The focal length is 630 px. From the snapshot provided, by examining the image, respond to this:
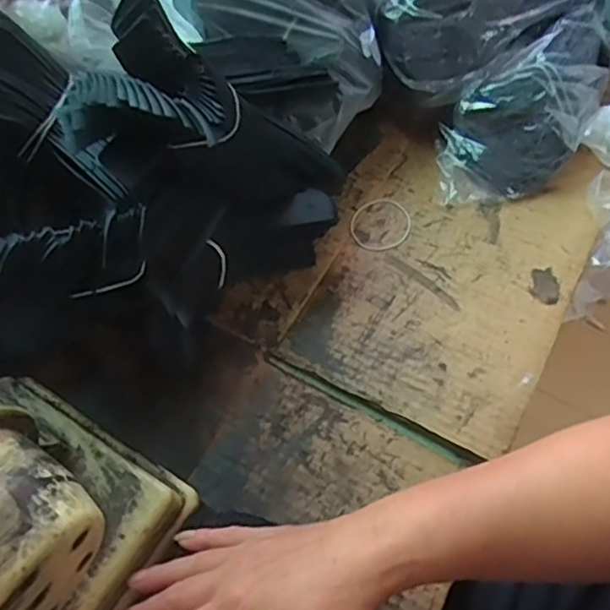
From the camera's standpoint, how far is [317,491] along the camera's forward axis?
460 mm

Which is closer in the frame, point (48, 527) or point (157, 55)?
point (48, 527)

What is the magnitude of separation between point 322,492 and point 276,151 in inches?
10.61

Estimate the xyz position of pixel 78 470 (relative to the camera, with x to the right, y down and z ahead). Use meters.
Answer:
(-0.147, 0.108, 0.407)

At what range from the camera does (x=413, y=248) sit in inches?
22.08

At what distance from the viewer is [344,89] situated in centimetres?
53.7

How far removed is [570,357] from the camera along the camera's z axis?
4.294ft

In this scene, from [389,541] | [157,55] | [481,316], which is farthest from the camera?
[481,316]

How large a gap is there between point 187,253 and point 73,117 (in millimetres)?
147

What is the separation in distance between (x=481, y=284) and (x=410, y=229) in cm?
8.3

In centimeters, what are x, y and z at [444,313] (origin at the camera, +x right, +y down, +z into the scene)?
(11.7, 0.7, 52.5)

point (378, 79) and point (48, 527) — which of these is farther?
point (378, 79)

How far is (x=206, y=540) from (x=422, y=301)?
26.1 cm

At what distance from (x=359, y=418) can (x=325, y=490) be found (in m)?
0.06

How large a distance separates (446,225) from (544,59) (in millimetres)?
165

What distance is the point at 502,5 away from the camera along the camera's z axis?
55.3cm

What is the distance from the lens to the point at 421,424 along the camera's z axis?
0.48 metres

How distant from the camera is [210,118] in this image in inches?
16.13

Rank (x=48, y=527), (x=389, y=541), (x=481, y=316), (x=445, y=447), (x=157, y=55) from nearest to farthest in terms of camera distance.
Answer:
(x=48, y=527) < (x=389, y=541) < (x=157, y=55) < (x=445, y=447) < (x=481, y=316)

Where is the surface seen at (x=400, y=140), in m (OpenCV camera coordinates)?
(0.095, -0.164, 0.622)

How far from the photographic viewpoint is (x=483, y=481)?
348mm

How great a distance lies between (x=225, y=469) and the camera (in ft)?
1.53

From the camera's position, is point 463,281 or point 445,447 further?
point 463,281
